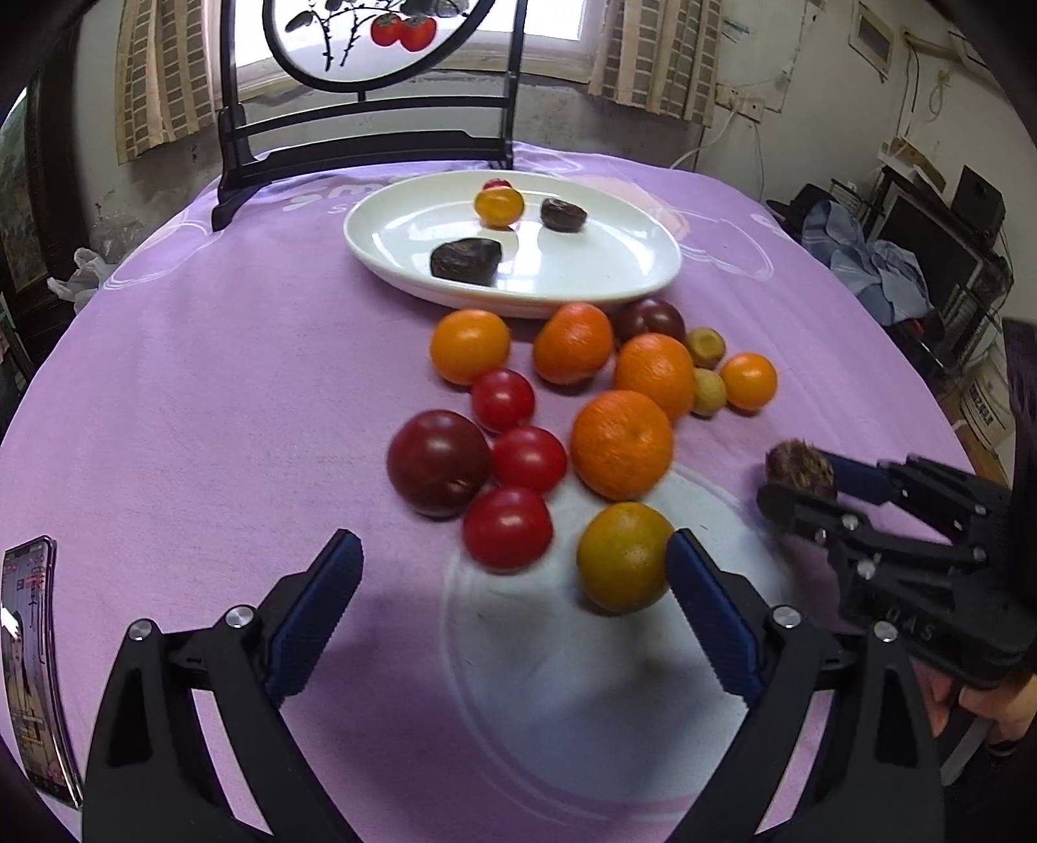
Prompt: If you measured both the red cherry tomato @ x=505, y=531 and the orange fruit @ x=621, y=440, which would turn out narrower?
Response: the red cherry tomato

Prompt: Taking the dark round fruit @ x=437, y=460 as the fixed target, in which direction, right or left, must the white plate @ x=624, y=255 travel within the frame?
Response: left

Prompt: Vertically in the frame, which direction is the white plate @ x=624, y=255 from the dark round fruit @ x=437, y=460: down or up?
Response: up

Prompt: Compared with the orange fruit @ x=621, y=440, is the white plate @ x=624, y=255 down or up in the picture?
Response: up

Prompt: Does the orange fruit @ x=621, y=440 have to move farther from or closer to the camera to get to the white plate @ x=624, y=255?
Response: farther

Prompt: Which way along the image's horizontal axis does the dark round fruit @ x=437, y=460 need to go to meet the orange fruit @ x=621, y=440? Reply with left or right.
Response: right

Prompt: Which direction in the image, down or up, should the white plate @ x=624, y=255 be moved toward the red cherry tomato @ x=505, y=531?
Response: down

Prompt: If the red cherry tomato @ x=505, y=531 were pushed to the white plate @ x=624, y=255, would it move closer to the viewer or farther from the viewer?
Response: farther

